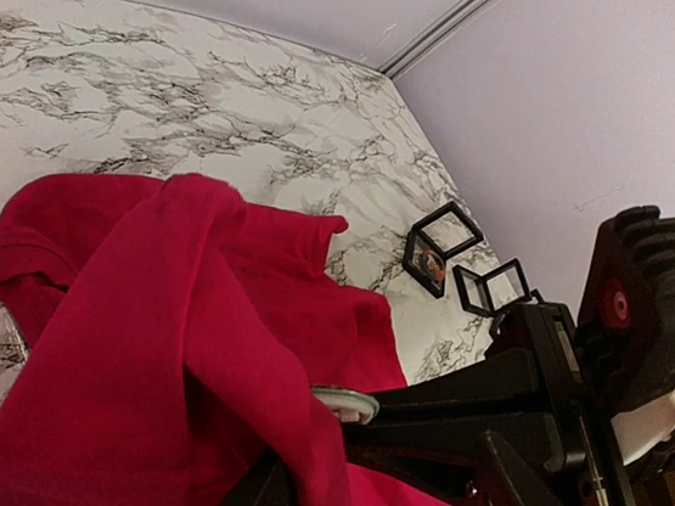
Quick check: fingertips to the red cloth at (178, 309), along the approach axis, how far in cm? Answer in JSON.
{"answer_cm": 0.6}
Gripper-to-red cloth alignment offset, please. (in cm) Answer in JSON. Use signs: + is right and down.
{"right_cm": -4.6, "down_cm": -3.9}
